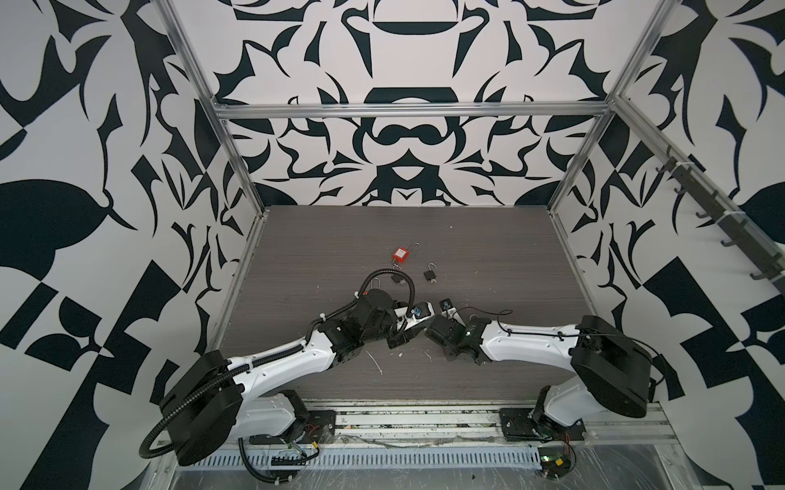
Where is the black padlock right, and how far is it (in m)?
(430, 275), 1.044 m
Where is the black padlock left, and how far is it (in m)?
(398, 277), 1.033 m
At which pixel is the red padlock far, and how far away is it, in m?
(400, 255), 1.077 m
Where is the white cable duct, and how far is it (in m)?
(432, 457), 0.717 m
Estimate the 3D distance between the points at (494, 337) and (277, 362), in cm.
38.7
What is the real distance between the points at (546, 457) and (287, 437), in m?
0.598
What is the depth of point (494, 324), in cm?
61.7
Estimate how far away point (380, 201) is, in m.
1.267
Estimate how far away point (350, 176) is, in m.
1.171
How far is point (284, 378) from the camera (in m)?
0.504
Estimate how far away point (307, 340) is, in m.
0.546
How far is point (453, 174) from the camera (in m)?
1.177
